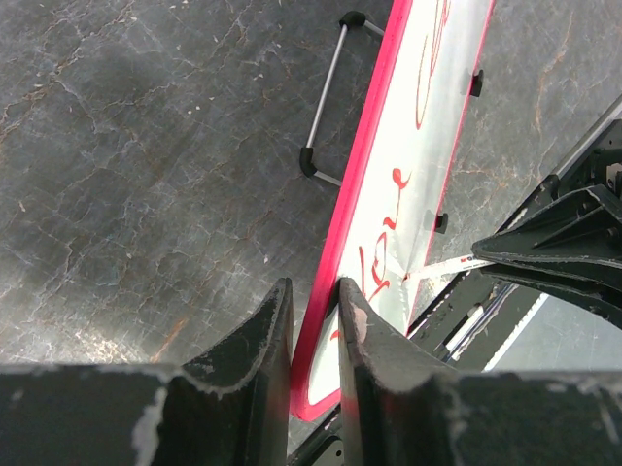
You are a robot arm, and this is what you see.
Please report the distance between the lens and the point at x=4, y=207.
(a) 13.1cm
(b) 6.4cm
(c) 26.8cm
(d) 54.8cm
-> c
what depth is the point at x=384, y=336 at
(a) 9.2cm
(b) 4.8cm
-> a
Range to the point at x=383, y=251?
(a) 20.5cm
(b) 8.0cm
(c) 12.8cm
-> a
